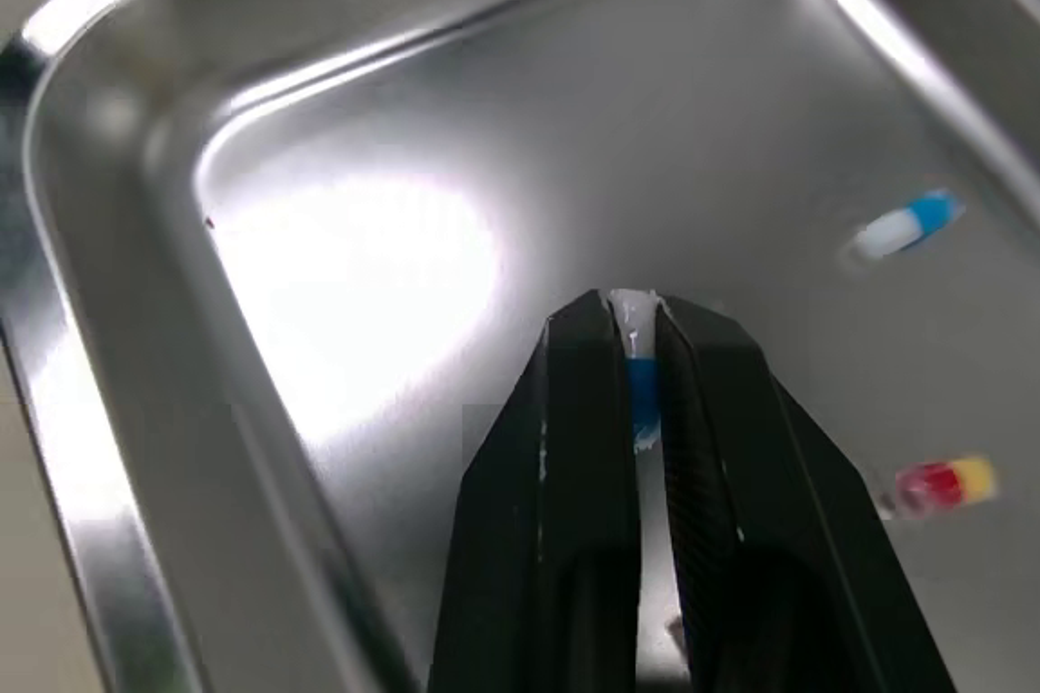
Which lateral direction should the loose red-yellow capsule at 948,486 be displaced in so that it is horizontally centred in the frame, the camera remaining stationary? Left.
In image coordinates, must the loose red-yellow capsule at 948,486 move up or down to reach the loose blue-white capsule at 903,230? Up.
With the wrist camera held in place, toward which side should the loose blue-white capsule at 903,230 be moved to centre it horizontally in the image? Left.
